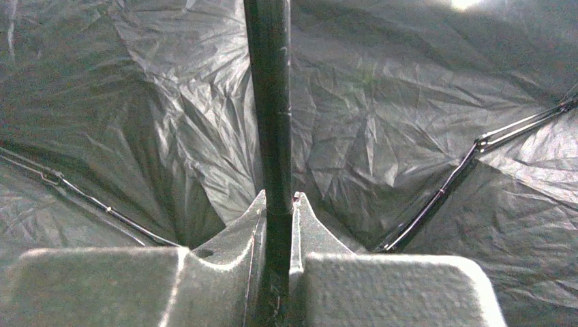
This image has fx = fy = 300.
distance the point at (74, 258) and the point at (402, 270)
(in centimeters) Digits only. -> 3.7
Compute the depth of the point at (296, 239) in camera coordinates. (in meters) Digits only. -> 0.088
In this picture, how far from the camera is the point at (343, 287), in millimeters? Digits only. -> 31
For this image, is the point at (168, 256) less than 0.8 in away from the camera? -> No.
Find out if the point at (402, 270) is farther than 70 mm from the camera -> No.
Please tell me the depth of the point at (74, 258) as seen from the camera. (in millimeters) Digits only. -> 33
